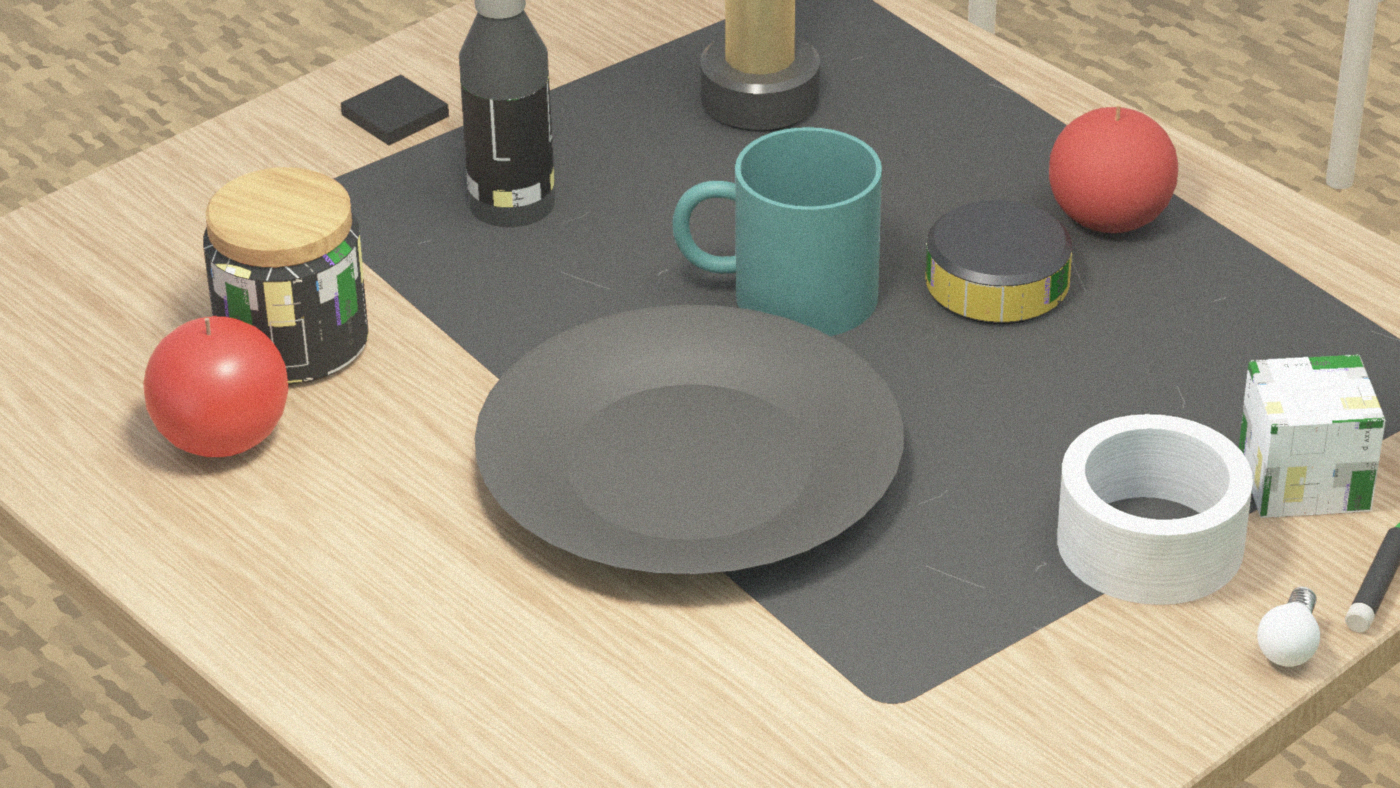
Looking through the camera, the bulb at (x=1290, y=630) is about 1.61 metres away.
A string stretched from the bulb at (x=1290, y=630) to the mug at (x=799, y=243) would measure 0.38 metres.
In camera coordinates, the mug at (x=799, y=243) has a depth of 1.81 metres.
